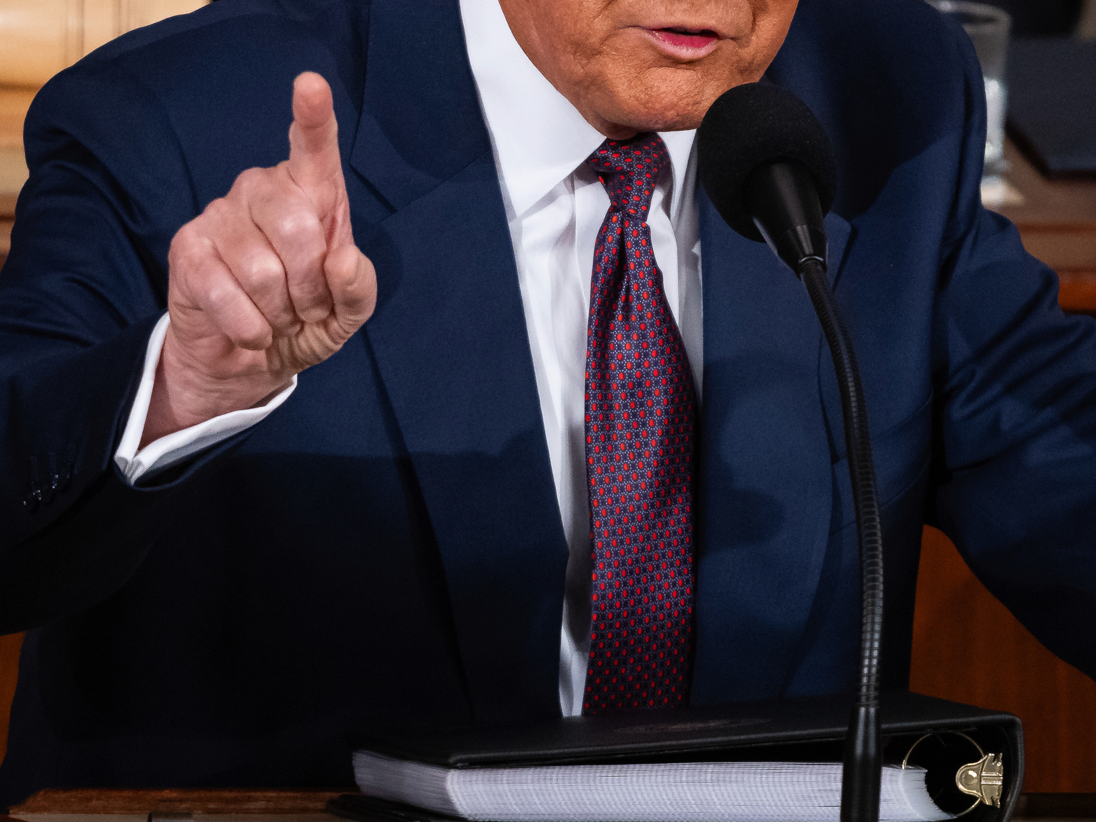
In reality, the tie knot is 4cm wide.
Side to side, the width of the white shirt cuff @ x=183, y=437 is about 9cm.
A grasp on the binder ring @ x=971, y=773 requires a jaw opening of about 4cm.
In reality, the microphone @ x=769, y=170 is 6cm wide.
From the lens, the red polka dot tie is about 127cm away.
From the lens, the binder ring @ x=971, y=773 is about 98cm away.
